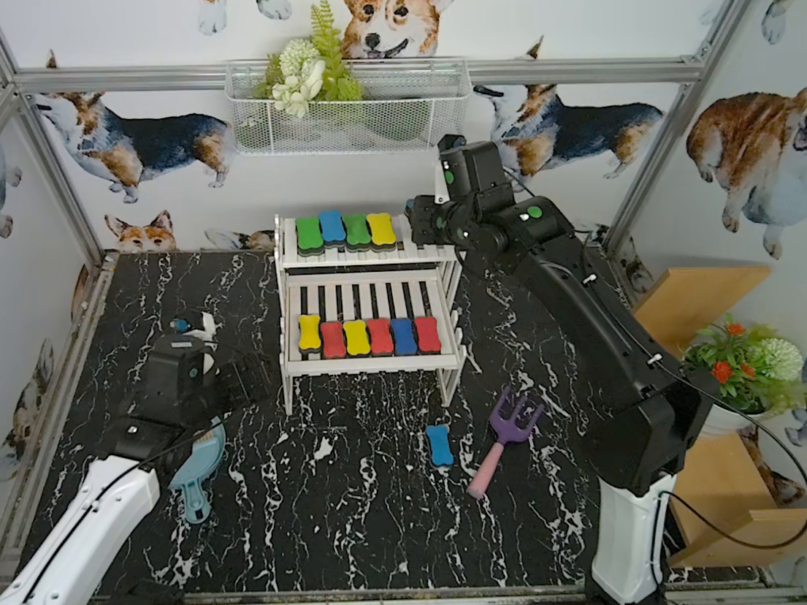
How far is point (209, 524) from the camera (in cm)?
85.7
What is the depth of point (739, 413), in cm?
77.0
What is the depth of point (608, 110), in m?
1.030
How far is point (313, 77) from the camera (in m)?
0.799
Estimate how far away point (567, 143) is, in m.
1.086
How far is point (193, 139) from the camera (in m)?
1.061
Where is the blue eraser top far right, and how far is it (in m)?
(441, 454), 0.914 m
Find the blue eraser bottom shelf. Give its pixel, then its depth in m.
(404, 343), 0.896 m
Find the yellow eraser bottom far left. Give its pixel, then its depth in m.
(309, 324), 0.931 m
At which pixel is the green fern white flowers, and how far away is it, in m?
(301, 69), 0.814 m
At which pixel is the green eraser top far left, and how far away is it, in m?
(308, 236), 0.869 m
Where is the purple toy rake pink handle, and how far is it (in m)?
(517, 426), 0.959 m
